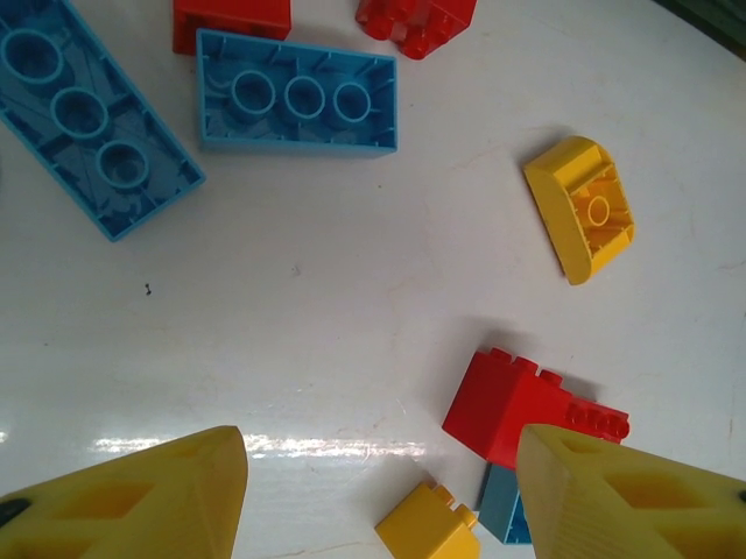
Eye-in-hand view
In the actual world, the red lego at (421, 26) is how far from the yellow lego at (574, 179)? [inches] roughly 3.6 in
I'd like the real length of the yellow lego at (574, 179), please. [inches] roughly 2.3 in
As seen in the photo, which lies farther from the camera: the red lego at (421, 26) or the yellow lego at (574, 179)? the yellow lego
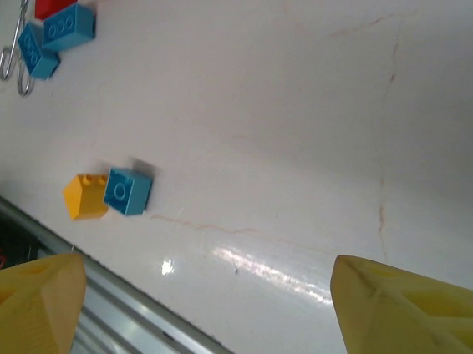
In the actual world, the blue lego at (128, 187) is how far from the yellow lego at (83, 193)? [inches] roughly 1.8 in
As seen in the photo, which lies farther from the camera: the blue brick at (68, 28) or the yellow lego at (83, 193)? the blue brick
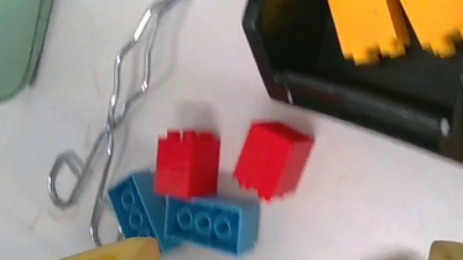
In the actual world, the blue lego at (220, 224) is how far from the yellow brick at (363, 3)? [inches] roughly 6.7 in
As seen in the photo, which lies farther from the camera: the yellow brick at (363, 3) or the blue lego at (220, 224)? the blue lego
